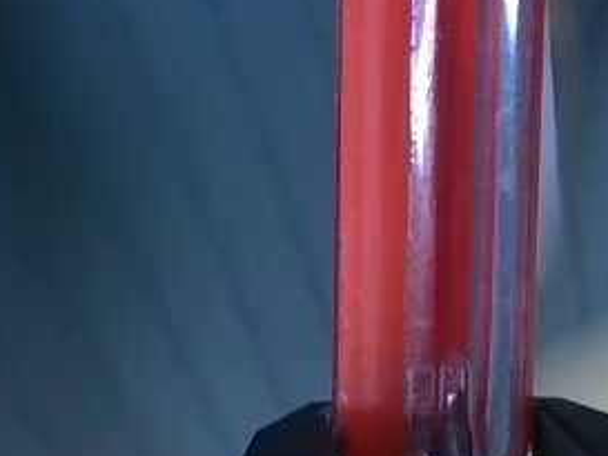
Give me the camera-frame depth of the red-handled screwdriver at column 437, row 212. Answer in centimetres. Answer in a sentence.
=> Looking through the camera, the red-handled screwdriver at column 437, row 212 is about 8.9 centimetres away.
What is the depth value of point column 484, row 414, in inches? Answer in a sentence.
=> Relative to the camera, point column 484, row 414 sits at a depth of 3.5 inches.
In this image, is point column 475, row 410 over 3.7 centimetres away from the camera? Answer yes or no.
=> yes
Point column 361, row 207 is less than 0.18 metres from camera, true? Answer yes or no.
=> yes
